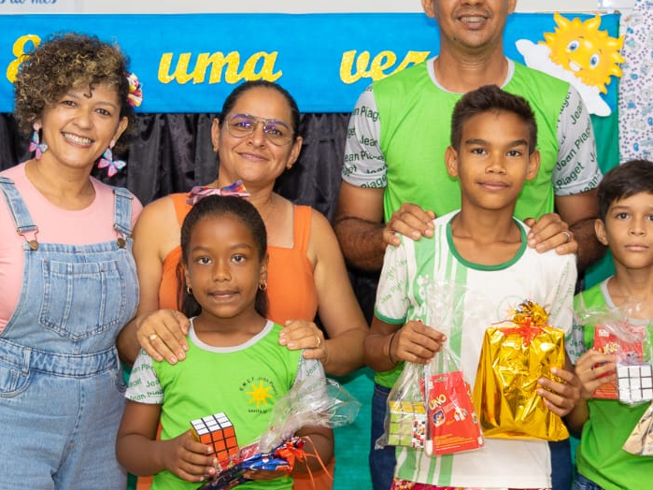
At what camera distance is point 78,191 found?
2860 millimetres

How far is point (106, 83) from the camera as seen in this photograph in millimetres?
2819

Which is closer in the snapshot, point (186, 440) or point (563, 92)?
point (186, 440)

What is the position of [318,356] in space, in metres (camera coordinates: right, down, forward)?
(-0.02, 0.27, 2.67)

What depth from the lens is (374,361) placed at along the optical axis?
275cm

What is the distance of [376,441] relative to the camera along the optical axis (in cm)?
283

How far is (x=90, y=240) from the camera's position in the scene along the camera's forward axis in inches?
111

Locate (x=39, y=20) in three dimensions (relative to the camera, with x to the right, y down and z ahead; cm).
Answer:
(-89, -69, 355)

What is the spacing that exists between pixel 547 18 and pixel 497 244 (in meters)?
1.10

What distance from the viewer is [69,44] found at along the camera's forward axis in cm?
286

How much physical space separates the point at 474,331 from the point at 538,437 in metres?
0.29

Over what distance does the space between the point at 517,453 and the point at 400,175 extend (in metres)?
0.81

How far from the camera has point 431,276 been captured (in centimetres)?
264

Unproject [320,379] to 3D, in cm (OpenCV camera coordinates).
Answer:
(-1, 32, 262)

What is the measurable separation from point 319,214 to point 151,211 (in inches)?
17.2

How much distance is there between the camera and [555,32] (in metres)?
3.45

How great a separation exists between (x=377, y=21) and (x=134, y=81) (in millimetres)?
893

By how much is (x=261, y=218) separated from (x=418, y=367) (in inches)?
20.6

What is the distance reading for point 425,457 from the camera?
260 cm
